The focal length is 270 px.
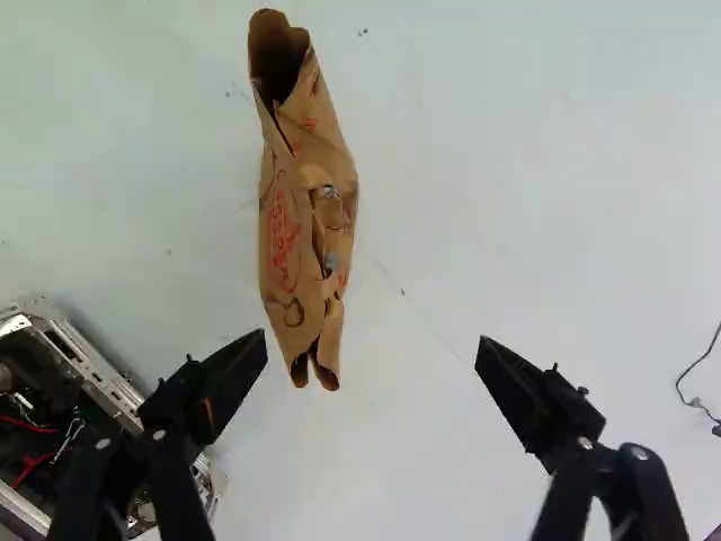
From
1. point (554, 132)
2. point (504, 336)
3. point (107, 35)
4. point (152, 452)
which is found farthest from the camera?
point (504, 336)

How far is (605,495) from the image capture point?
10.3 cm

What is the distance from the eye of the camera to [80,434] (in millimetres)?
485

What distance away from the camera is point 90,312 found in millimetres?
549

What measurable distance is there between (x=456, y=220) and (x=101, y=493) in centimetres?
66.4

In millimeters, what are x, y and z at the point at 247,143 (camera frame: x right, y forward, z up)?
(-241, 528, 271)

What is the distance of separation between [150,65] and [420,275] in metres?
0.667

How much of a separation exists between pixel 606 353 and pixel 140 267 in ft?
4.116

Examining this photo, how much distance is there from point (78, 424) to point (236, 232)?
0.463m

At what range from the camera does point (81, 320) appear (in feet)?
1.799

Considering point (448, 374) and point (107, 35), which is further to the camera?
point (448, 374)

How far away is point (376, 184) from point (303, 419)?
60.9 centimetres

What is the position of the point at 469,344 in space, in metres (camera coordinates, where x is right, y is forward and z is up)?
(0.268, 0.728, -0.170)

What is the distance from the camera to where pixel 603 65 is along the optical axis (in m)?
0.604

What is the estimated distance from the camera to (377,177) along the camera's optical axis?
0.586 m

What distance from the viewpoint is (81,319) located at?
1.798 ft

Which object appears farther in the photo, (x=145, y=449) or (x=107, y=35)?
(x=107, y=35)

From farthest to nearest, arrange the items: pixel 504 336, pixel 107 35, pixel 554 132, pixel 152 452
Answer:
pixel 504 336 → pixel 554 132 → pixel 107 35 → pixel 152 452

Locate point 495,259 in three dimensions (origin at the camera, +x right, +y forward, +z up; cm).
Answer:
(31.6, 68.1, 5.5)

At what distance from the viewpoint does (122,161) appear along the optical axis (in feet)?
1.642

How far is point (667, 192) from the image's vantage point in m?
0.716

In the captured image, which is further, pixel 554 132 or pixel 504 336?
pixel 504 336

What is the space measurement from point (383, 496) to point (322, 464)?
0.754ft
